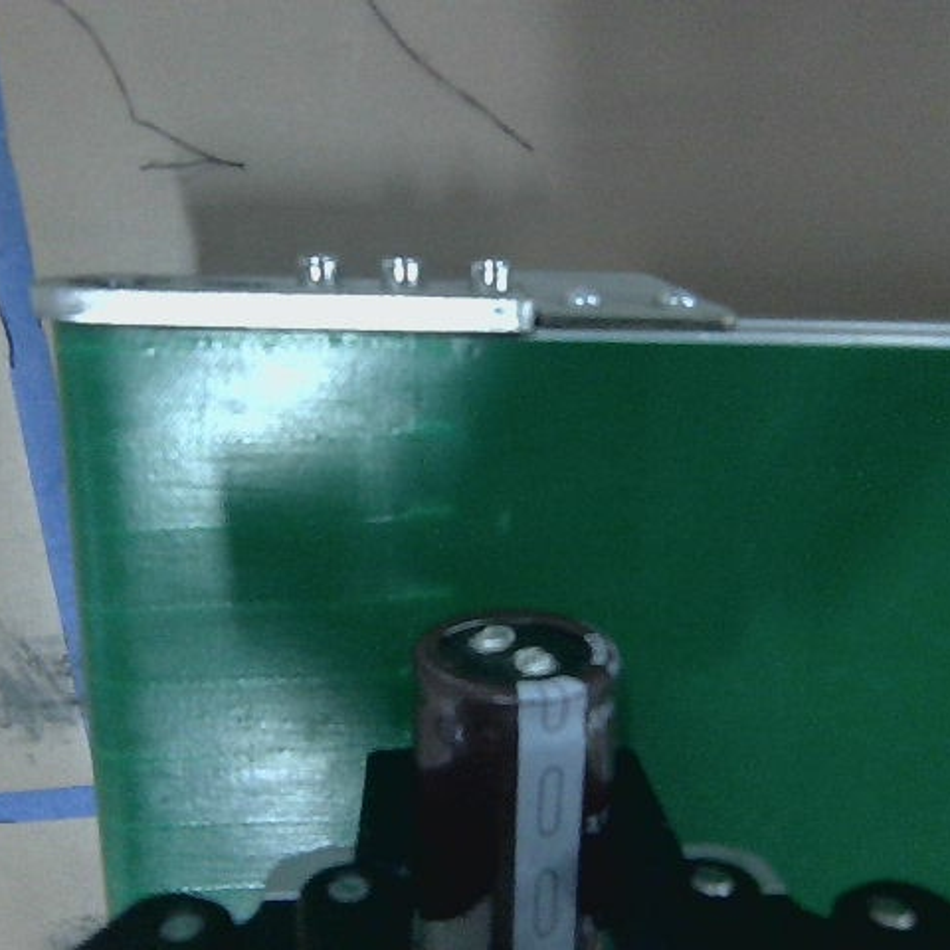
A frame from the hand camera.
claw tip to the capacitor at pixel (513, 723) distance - 4.2 cm
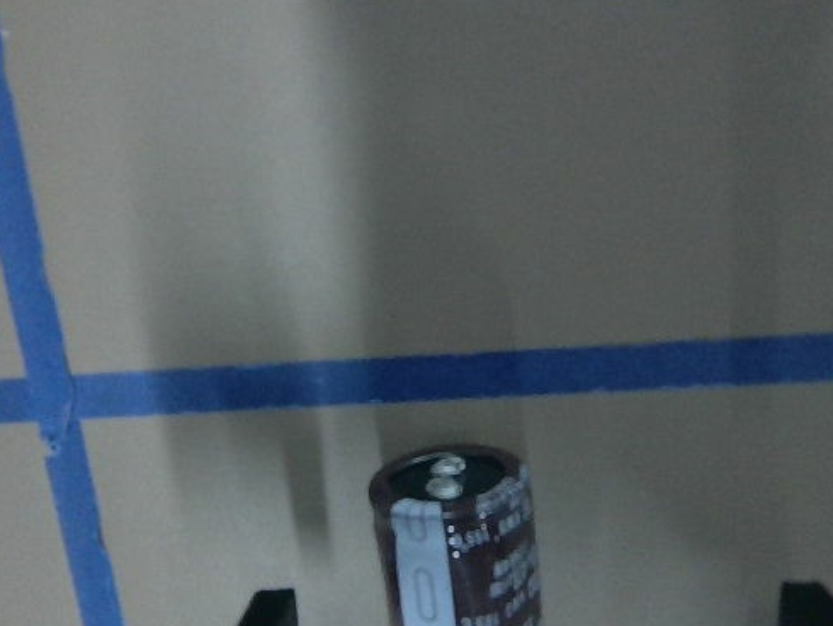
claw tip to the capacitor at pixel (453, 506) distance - 3.8 cm
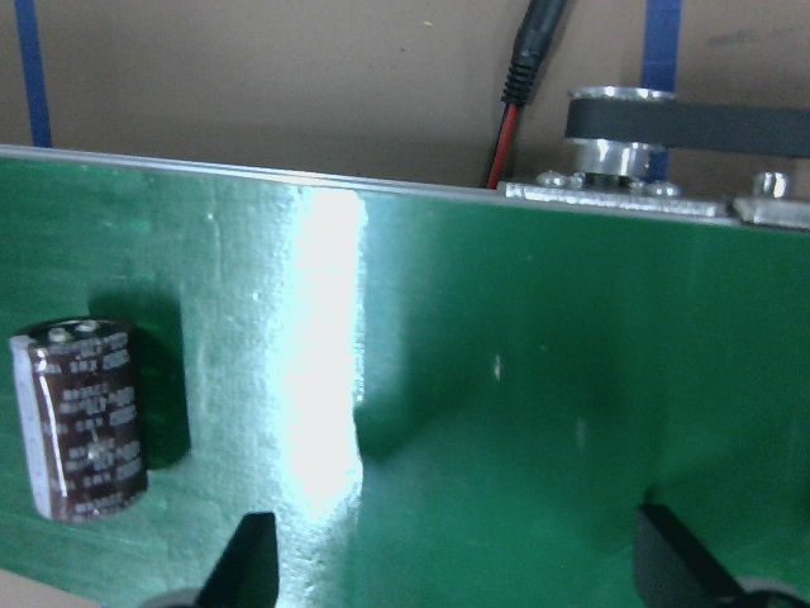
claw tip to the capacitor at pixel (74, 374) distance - 10.9 cm
